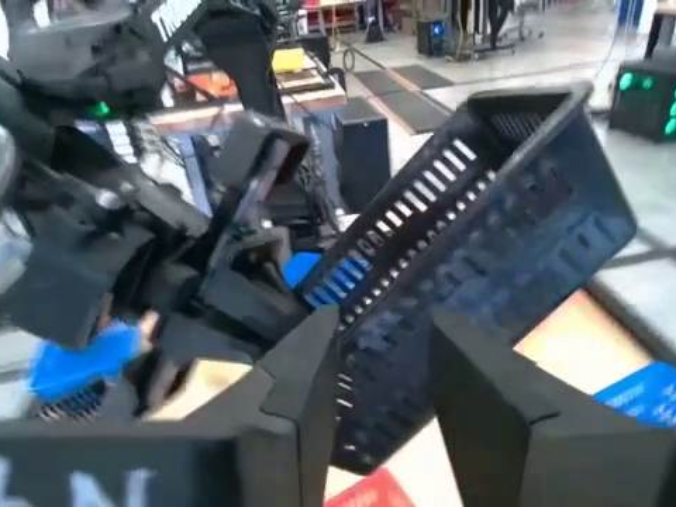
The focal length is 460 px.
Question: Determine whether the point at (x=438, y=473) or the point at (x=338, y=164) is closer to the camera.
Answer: point at (x=438, y=473)

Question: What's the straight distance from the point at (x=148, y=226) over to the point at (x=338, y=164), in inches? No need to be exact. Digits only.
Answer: 89

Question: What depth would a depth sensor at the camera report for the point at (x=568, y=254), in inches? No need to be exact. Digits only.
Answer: 6

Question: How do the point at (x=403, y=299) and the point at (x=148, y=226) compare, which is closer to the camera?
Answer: point at (x=403, y=299)

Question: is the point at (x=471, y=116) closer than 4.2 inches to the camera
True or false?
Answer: False.

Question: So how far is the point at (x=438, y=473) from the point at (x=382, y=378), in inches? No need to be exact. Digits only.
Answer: 13

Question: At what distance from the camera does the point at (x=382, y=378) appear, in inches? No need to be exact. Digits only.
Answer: 7

